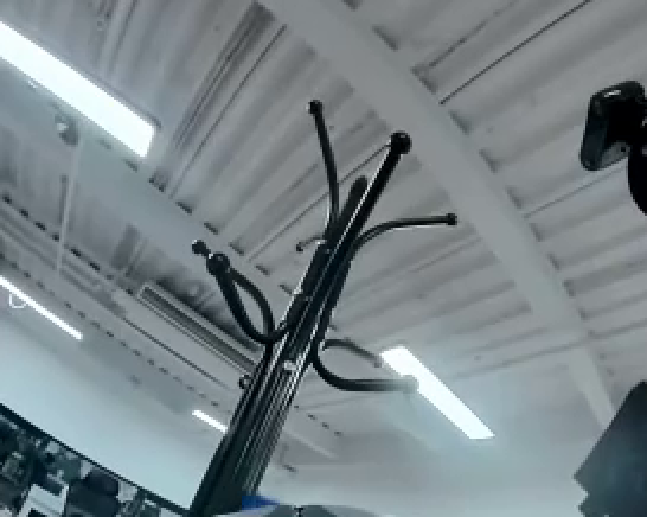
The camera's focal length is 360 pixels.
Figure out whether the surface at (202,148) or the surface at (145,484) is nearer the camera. The surface at (202,148)
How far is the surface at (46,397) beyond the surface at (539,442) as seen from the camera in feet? Roughly 3.7 feet
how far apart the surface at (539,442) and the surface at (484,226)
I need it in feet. Roughly 7.8 feet
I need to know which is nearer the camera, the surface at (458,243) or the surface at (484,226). The surface at (484,226)
